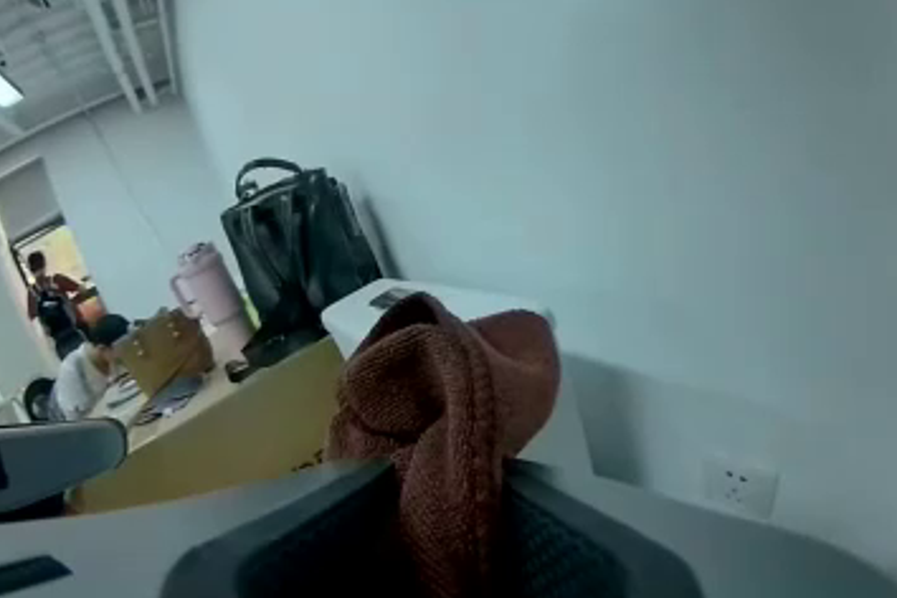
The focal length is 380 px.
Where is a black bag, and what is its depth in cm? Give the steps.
Location: (297, 239)
Edges: (240, 266), (368, 244)
Size in pixels = sqrt((368 - 240)**2 + (266 - 244)**2) = 130 px
True size ~ 25.4 cm
Depth = focal length * true size / size in pixels = 380 * 25.4 / 130 = 74.2 cm
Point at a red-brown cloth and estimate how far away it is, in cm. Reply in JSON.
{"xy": [444, 399], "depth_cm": 10.2}
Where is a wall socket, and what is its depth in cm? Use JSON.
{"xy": [748, 492], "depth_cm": 32.1}
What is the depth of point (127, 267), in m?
2.939
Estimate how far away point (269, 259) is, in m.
0.671
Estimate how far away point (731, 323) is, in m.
0.287
